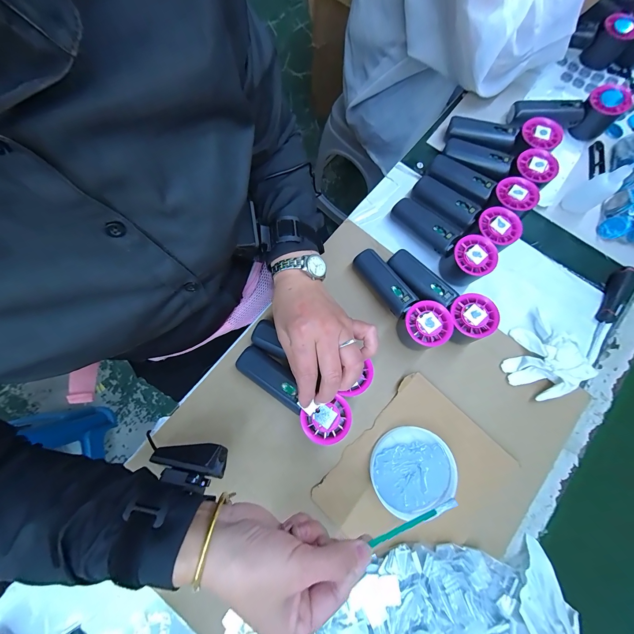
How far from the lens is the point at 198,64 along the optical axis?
16.2cm

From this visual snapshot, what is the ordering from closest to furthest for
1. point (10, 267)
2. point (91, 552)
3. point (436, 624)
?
point (10, 267) → point (91, 552) → point (436, 624)

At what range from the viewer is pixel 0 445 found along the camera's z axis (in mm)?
239

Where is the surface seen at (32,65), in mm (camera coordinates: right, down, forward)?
(-117, -104, 116)

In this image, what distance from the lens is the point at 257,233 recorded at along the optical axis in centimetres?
33.5

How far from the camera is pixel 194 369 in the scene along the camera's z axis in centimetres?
52.7

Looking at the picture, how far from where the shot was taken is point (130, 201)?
17.9 cm

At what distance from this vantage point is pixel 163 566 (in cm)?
20.5

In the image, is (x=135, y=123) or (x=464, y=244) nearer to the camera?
(x=135, y=123)

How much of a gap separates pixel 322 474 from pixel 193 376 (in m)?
0.308

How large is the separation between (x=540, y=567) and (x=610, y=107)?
0.648 meters

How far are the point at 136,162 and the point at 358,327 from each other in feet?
0.737

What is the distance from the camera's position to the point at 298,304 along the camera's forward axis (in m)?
0.286

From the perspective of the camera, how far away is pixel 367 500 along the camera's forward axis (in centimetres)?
34.4

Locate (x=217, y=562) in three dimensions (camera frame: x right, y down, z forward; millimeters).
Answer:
(-72, 177, 202)

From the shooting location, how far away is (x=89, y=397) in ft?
1.171

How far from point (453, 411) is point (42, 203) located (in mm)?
433

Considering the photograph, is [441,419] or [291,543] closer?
[291,543]

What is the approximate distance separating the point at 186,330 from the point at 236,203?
18.5 cm

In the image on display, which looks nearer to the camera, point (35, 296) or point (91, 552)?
point (35, 296)

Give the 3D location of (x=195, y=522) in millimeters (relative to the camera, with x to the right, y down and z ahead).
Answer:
(-96, 161, 221)

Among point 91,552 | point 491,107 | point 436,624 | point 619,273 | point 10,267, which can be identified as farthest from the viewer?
point 491,107

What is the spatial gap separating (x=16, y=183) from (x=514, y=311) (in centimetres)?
51.7
